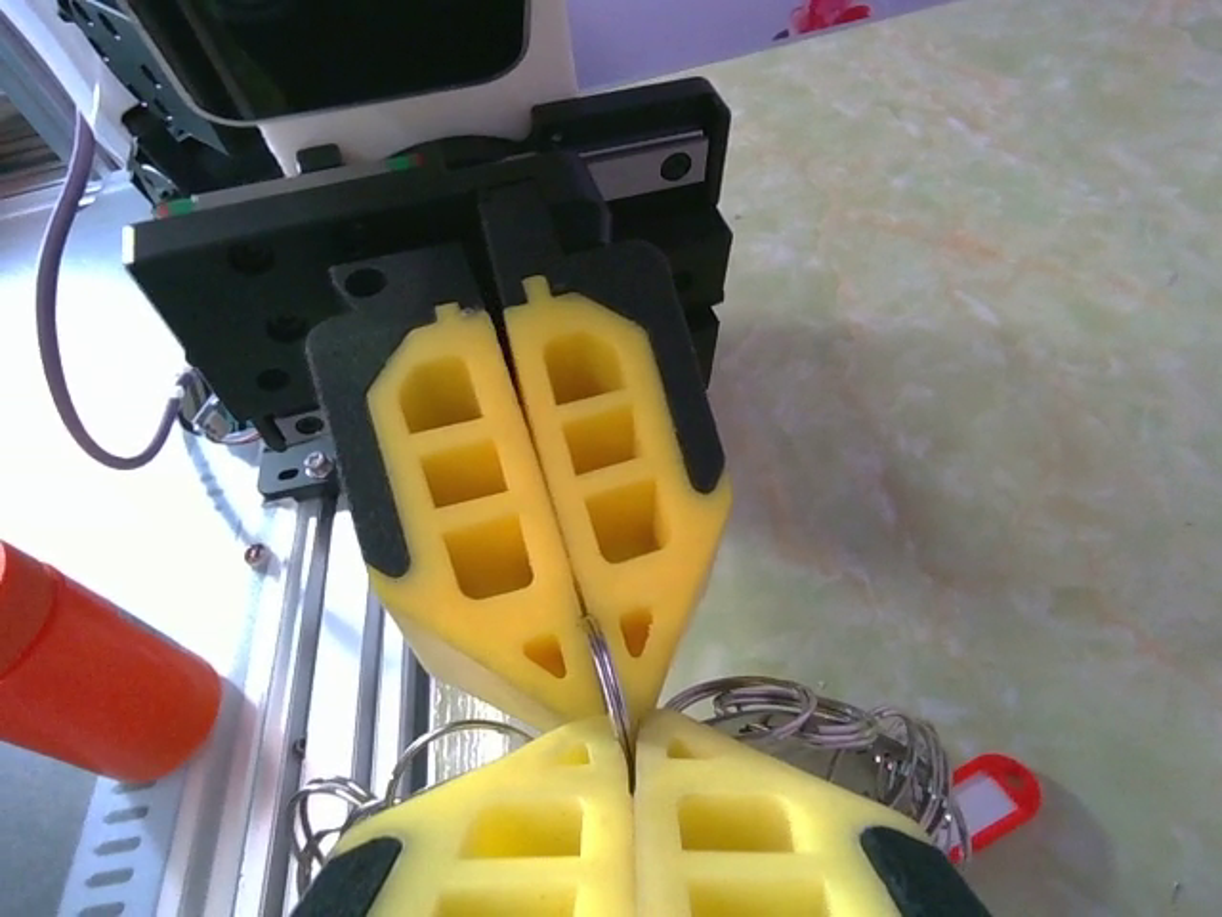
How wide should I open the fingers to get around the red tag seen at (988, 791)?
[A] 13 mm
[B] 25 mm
[B]
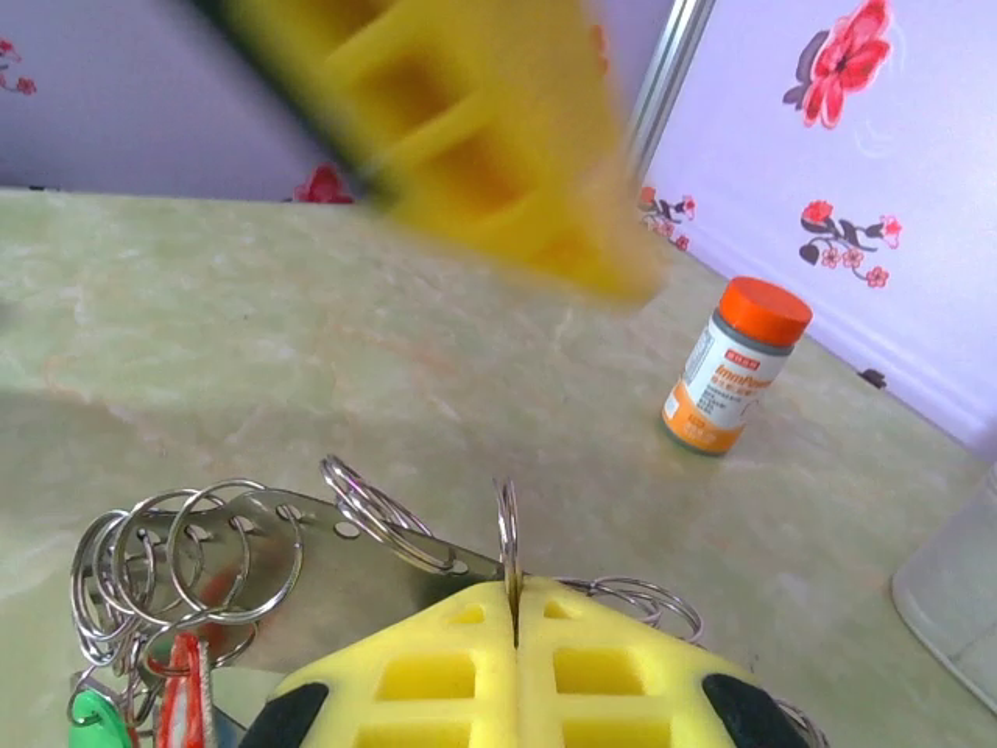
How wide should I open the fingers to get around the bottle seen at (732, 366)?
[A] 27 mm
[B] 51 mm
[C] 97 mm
[B]
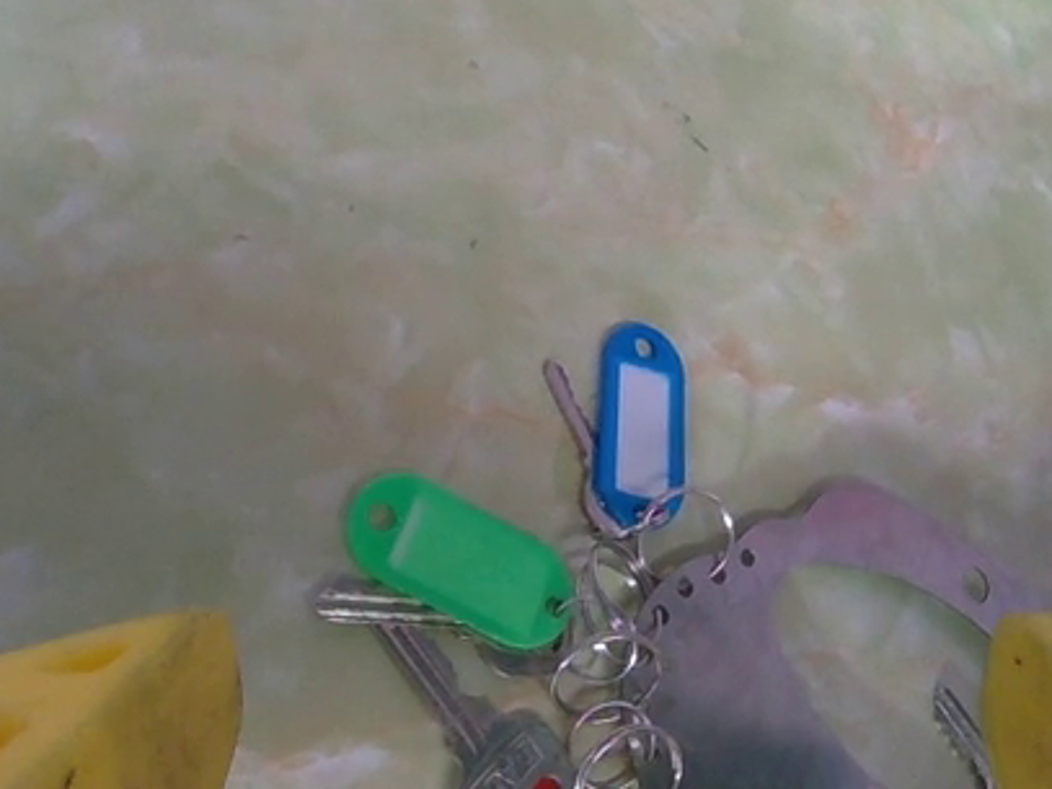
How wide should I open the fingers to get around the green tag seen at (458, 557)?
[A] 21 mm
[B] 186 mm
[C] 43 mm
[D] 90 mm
[A]
